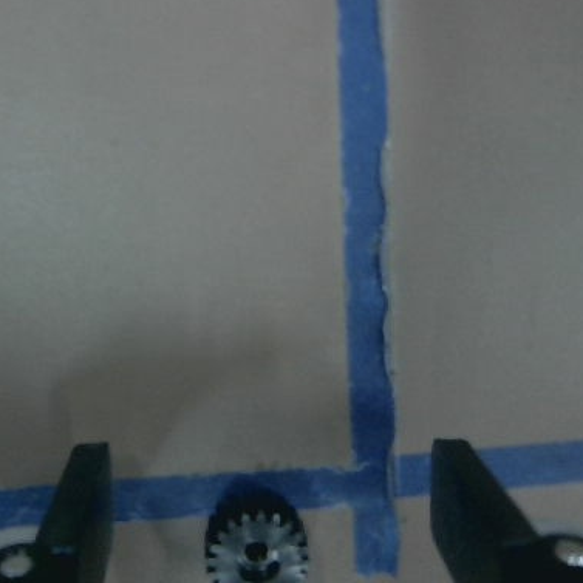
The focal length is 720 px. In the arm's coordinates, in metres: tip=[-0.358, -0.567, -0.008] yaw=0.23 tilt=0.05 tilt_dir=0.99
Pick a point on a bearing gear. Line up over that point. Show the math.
Bearing gear: pixel (254, 551)
Spot straight below the gripper: (268, 471)
Error right in the image ≈ -0.004 m
Error up in the image ≈ -0.014 m
Image right, in the arm's axes = (cos(yaw), sin(yaw)) = (cos(0.23), sin(0.23)) = (0.974, 0.228)
Image up, in the arm's axes = (-sin(yaw), cos(yaw)) = (-0.228, 0.974)
Move = error right * image right + error up * image up = -0.004 * (0.974, 0.228) + (-0.014) * (-0.228, 0.974) = (-0.001, -0.015) m
New position = tip + move = (-0.358, -0.567) + (-0.001, -0.015) = (-0.359, -0.582) m
Distance to move = sqrt((-0.001)^2 + (-0.015)^2) = 0.015 m
Lined up before the move (within 0.02 m)? 0.015 < 0.02, so yes
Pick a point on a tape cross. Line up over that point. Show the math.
Tape cross: pixel (373, 472)
Spot straight below the gripper: (268, 471)
Error right in the image ≈ 0.023 m
Error up in the image ≈ 0.000 m
Image right, in the arm's axes = (cos(yaw), sin(yaw)) = (cos(0.23), sin(0.23)) = (0.974, 0.228)
Image up, in the arm's axes = (-sin(yaw), cos(yaw)) = (-0.228, 0.974)
Move = error right * image right + error up * image up = 0.023 * (0.974, 0.228) + 0.000 * (-0.228, 0.974) = (0.022, 0.005) m
New position = tip + move = (-0.358, -0.567) + (0.022, 0.005) = (-0.336, -0.562) m
Distance to move = sqrt(0.022^2 + 0.005^2) = 0.023 m
Lined up before the move (within 0.02 m)? 0.023 >= 0.02, so no
